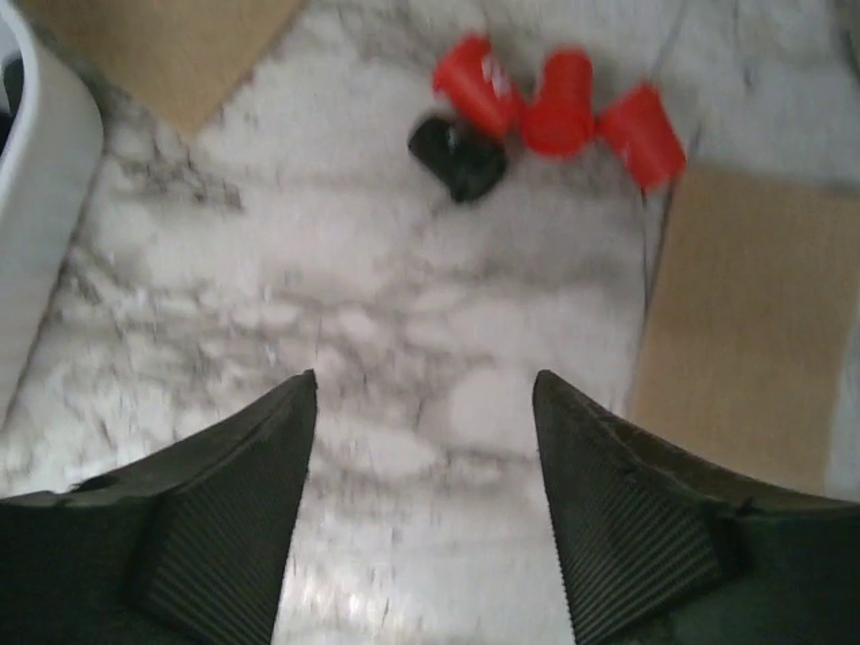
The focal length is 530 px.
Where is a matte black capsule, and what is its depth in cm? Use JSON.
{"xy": [470, 161], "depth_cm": 24.2}
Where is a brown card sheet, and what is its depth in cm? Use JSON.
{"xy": [750, 316], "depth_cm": 26.1}
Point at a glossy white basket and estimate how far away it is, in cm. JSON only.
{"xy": [49, 160], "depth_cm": 23.1}
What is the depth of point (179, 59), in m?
0.269
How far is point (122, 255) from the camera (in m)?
0.275
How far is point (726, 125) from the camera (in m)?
0.270
